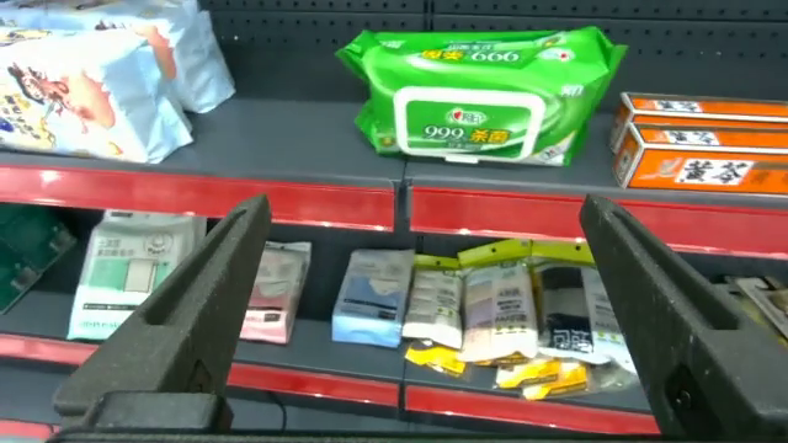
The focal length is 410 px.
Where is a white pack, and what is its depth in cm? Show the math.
Position in the image: (501, 332)
Opposite edges: (466, 312), (534, 308)
Span in pixels = sqrt((534 - 466)^2 + (312 - 308)^2) = 68 px
Physical span: about 10.9 cm
Depth = focal length * physical span / span in pixels = 410 * 10.9 / 68 = 65.7 cm
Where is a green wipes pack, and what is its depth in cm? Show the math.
Position in the image: (488, 96)
Opposite edges: (369, 99), (600, 96)
Span in pixels = sqrt((600 - 369)^2 + (99 - 96)^2) = 231 px
Physical span: about 18.0 cm
Depth = focal length * physical span / span in pixels = 410 * 18.0 / 231 = 31.9 cm
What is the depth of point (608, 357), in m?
0.566
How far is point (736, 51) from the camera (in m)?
0.505
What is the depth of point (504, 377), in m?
0.631
